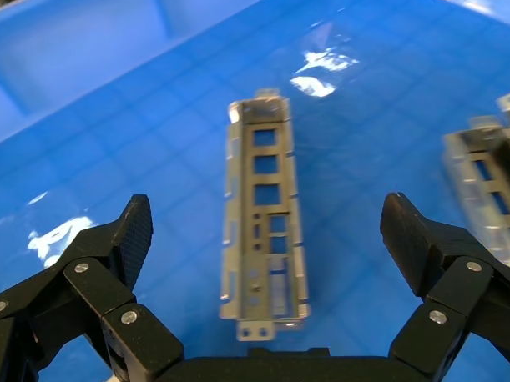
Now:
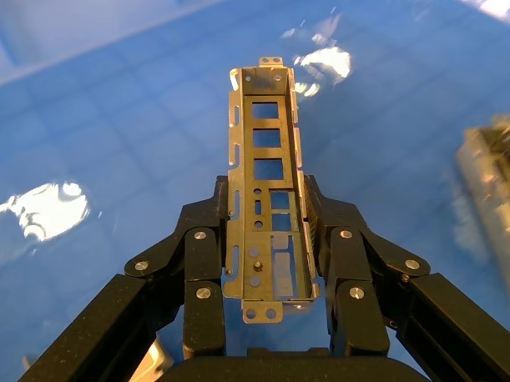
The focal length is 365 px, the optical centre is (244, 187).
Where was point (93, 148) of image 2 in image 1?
[102, 184]
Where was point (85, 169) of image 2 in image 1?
[96, 204]
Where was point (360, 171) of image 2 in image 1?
[350, 181]
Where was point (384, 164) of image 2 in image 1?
[373, 172]
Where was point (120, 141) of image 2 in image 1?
[126, 174]
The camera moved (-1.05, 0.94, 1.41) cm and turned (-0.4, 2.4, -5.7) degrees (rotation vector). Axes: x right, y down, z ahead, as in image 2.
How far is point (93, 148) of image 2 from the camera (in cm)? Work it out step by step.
Match in image 1: (102, 184)
Lens distortion: small
Corrected for the turn = (102, 184) rotated by (0.4, -2.4, 5.7) degrees = (85, 166)
Disparity in y = 166 − 148 = 18 px
Pixels from centre = 166 − 187 = -21 px
Depth = (focal length × move down − pixels from centre × move ahead) ÷ disparity = (365 × 0.94 − (-21) × 1.41) ÷ 18 = (343.1 − (-29.61)) ÷ 18 = 372.71 ÷ 18 = 20.7 cm
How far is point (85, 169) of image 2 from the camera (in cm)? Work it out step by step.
Match in image 1: (96, 204)
Lens distortion: small
Corrected for the turn = (96, 204) rotated by (0.4, -2.4, 5.7) degrees = (77, 186)
Disparity in y = 186 − 169 = 17 px
Pixels from centre = 186 − 187 = -1 px
Depth = (focal length × move down − pixels from centre × move ahead) ÷ disparity = (365 × 0.94 − (-1) × 1.41) ÷ 17 = (343.1 − (-1.41)) ÷ 17 = 344.51 ÷ 17 = 20.3 cm
